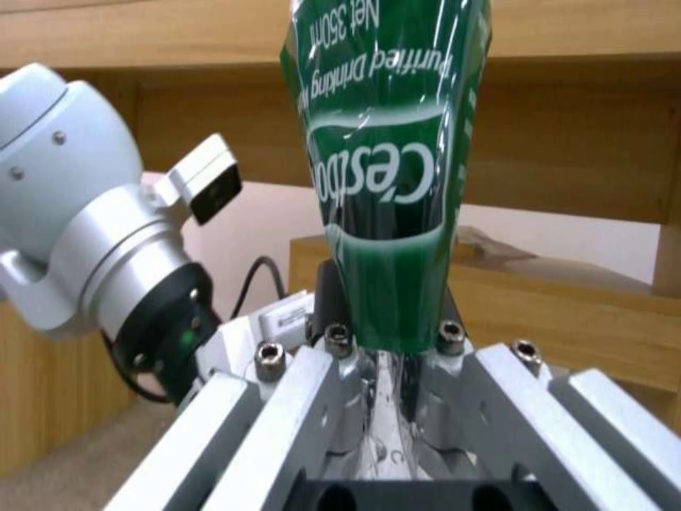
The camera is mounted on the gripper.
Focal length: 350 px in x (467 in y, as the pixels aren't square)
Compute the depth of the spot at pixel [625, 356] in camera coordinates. ~46.9 cm
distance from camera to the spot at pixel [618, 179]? ~66.0 cm
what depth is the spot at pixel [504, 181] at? ~73.3 cm
